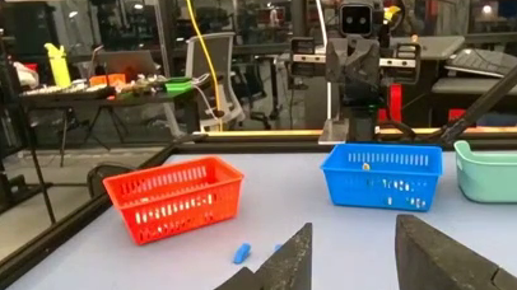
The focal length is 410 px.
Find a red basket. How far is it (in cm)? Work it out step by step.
Position in the image: (173, 197)
Opposite edges: (120, 211), (239, 186)
Apparent size = sqrt((239 - 120)^2 + (211 - 186)^2) = 122 px
True size ≈ 14.0 cm
Depth = focal length * true size / apparent size = 410 * 14.0 / 122 = 47.0 cm
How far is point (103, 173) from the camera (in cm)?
65.0
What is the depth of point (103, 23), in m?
3.183
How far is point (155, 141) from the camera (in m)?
3.677
